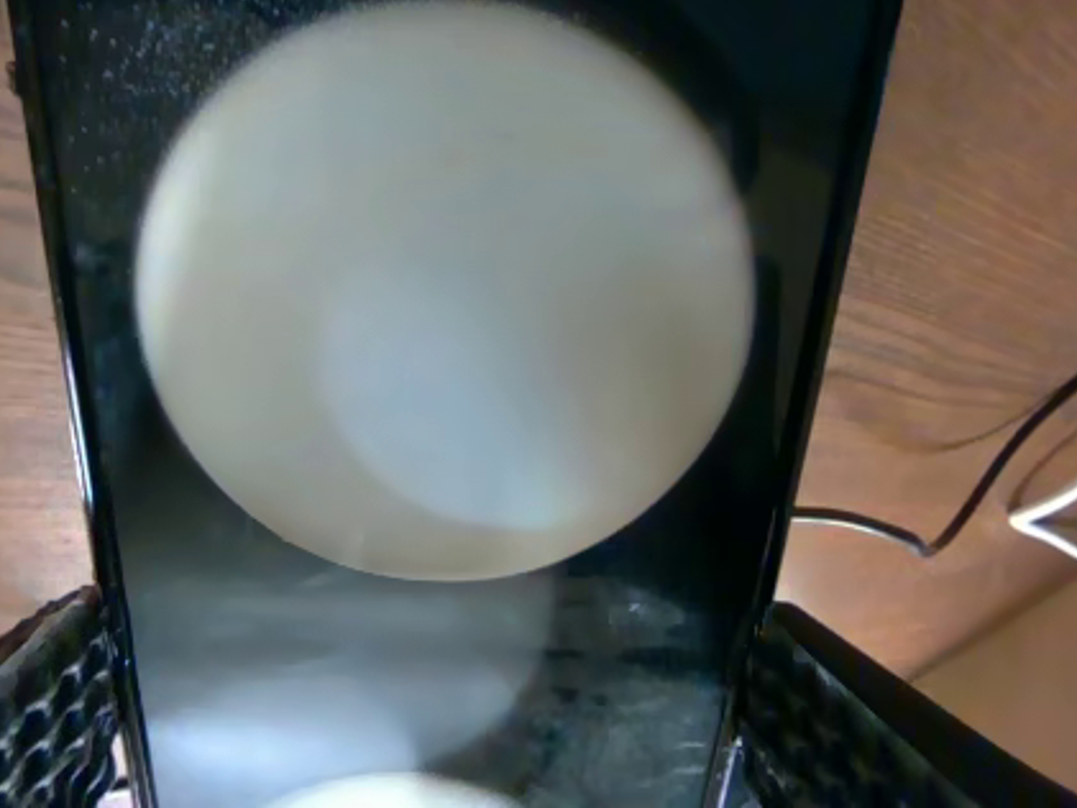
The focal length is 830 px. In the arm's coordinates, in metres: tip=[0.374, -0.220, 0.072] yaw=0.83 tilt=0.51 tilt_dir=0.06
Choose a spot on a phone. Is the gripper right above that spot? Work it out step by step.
Phone: pixel (446, 295)
Going straight down, the gripper lands at: (437, 643)
Error right in the image ~ 0.005 m
Error up in the image ~ 0.042 m
Image right, in the arm's axes = (cos(yaw), sin(yaw)) = (cos(0.83), sin(0.83)) = (0.675, 0.738)
Image up, in the arm's axes = (-sin(yaw), cos(yaw)) = (-0.738, 0.675)
Move = error right * image right + error up * image up = 0.005 * (0.675, 0.738) + 0.042 * (-0.738, 0.675) = (-0.028, 0.032) m
New position = tip + move = (0.374, -0.220) + (-0.028, 0.032) = (0.346, -0.188) m
Length of the move = sqrt((-0.028)**2 + 0.032**2) = 0.043 m
Lined up (within 0.02 m)? 0.043 >= 0.02, so no
